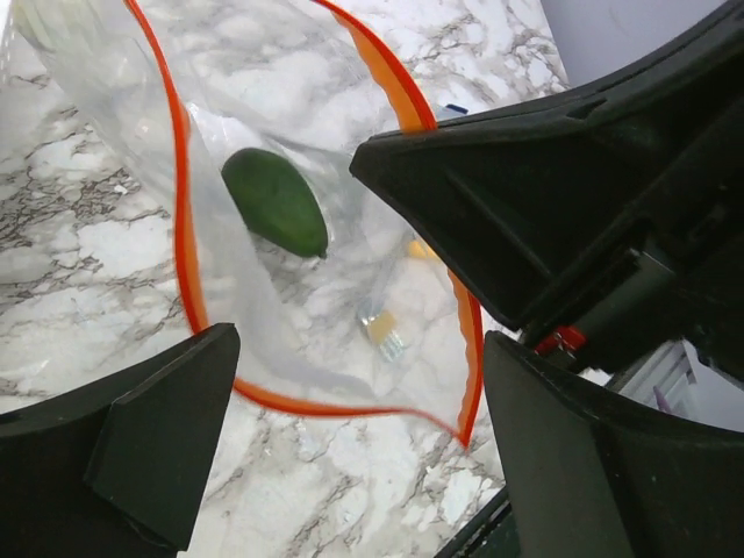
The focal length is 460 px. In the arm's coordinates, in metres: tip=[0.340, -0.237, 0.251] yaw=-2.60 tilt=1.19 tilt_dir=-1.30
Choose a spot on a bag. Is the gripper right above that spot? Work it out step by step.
Bag: pixel (367, 328)
Going straight down, the gripper lands at: (195, 370)
Offset right in the image ≈ 0.149 m
Offset up in the image ≈ 0.041 m
Image right, in the arm's axes = (cos(yaw), sin(yaw)) = (cos(-2.60), sin(-2.60)) = (-0.857, -0.516)
Image up, in the arm's axes = (-sin(yaw), cos(yaw)) = (0.516, -0.857)
Move = offset right × image right + offset up × image up = 0.149 × (-0.857, -0.516) + 0.041 × (0.516, -0.857) = (-0.107, -0.112) m
Goal = tip + move = (0.340, -0.237) + (-0.107, -0.112) = (0.233, -0.349) m
Distance to move = √((-0.107)² + (-0.112)²) = 0.155 m
Lined up (within 0.02 m)? 0.155 ≥ 0.02, so no
